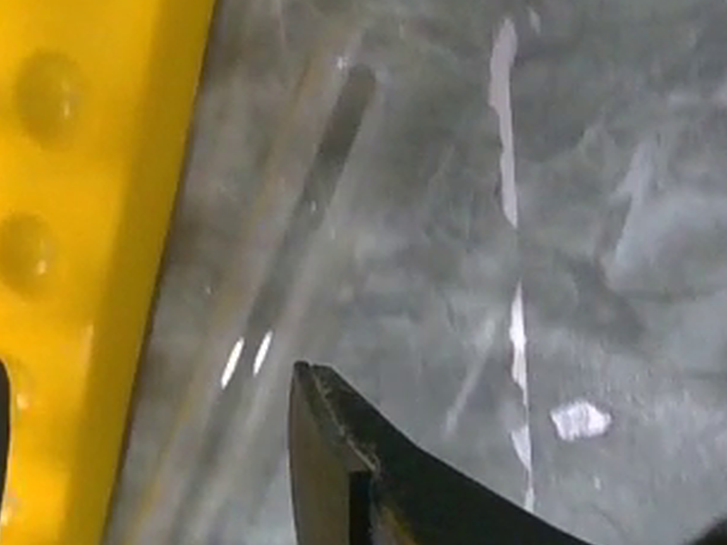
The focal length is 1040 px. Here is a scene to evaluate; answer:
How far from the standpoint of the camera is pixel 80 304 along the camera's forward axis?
0.609 ft

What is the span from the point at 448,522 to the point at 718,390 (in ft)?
0.278

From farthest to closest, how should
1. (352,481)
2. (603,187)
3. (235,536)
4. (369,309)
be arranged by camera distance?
(235,536), (369,309), (603,187), (352,481)

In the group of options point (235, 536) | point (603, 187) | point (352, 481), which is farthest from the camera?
point (235, 536)

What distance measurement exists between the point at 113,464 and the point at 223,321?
0.045 m

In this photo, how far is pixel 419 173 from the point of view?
16.8cm

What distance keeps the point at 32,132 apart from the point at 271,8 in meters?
0.048

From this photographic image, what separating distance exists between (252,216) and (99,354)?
4.0cm

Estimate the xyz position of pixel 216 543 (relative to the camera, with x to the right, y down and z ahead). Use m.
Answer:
(-0.031, 0.056, 0.212)

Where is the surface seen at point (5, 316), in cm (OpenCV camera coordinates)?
(-7.0, 0.9, 19.4)

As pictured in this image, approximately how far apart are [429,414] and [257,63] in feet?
0.219

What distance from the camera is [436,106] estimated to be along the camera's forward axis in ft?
0.537

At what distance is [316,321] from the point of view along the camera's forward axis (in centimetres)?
18.5

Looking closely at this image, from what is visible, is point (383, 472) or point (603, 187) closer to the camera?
point (383, 472)

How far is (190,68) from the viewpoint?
6.79 inches

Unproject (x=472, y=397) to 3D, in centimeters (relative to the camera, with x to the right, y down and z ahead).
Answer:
(1.7, 2.1, 17.8)

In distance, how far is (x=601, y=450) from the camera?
17.3 centimetres

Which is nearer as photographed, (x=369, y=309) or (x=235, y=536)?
(x=369, y=309)

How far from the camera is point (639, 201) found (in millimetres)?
157

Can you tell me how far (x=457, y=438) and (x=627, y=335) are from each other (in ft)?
0.114

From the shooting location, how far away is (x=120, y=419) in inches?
8.09

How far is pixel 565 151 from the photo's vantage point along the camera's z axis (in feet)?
0.522

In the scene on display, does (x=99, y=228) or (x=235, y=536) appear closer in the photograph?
(x=99, y=228)
